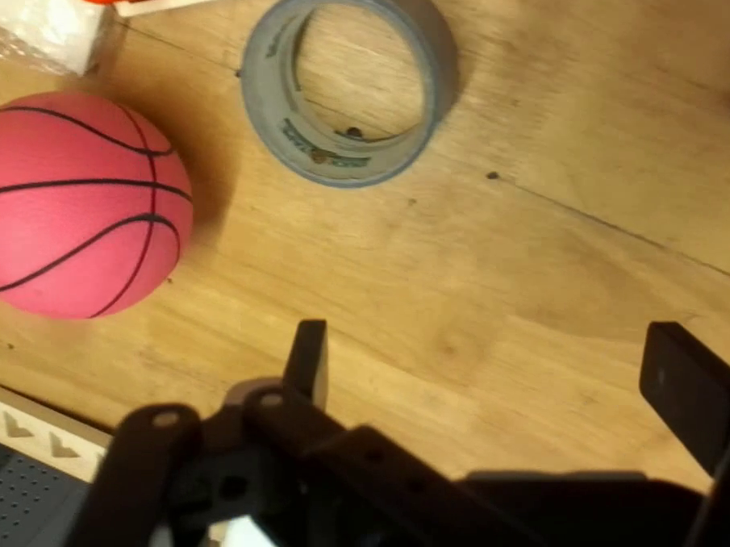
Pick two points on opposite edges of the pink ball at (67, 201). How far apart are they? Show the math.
Physical size ≈ 11.5 cm
Edge pixels: (67, 92), (67, 319)
Size in pixels = 319 − 92 = 227 px
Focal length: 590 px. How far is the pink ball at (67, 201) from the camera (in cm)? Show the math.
Depth = focal length × physical size / size in pixels = 590 × 11.5 / 227 = 29.9 cm
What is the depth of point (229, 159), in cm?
35.0
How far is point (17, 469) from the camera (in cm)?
112.6
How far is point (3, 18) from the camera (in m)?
0.317
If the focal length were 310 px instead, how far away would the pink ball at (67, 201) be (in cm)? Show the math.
Depth = focal length × physical size / size in pixels = 310 × 11.5 / 227 = 15.7 cm
